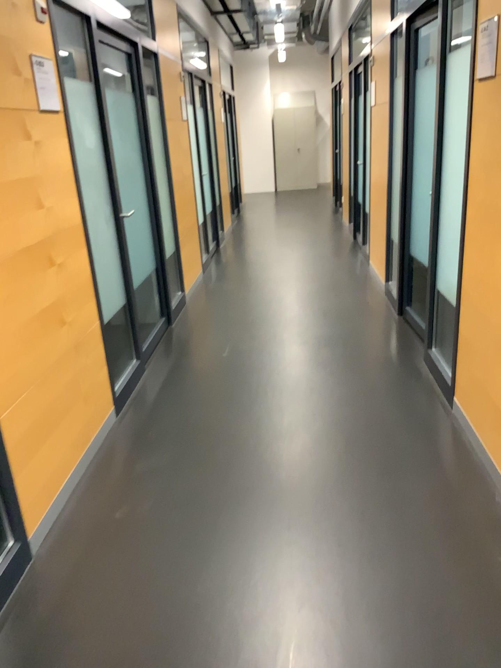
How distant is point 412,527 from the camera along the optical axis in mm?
2076

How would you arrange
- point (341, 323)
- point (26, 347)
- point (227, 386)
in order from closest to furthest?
point (26, 347)
point (227, 386)
point (341, 323)

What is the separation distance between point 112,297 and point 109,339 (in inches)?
9.9

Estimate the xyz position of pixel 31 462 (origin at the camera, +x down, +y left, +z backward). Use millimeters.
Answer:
(513, 827, -2113)

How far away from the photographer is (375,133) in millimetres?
4895

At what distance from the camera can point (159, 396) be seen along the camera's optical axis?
10.8ft

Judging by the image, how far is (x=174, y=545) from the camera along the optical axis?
2066 mm

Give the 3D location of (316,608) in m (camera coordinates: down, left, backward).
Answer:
(0.89, -0.21, -1.76)

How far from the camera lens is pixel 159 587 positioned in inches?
74.0

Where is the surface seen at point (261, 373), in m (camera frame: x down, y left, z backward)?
(0.29, -0.07, -3.52)

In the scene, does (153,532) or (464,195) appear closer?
(153,532)

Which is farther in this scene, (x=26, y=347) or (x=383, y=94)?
(x=383, y=94)

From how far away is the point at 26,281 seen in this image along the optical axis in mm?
2105

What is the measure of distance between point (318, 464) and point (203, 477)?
519 mm

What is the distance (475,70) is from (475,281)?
2.81 ft

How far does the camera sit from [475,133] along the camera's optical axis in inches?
91.3

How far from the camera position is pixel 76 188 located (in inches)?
104

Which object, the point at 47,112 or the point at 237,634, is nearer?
the point at 237,634

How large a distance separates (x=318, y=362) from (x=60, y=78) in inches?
85.5

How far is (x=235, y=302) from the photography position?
4941 millimetres

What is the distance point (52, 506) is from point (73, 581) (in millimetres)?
453

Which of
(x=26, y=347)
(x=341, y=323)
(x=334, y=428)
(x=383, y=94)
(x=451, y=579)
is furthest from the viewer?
(x=383, y=94)

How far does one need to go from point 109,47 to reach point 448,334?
2704 millimetres
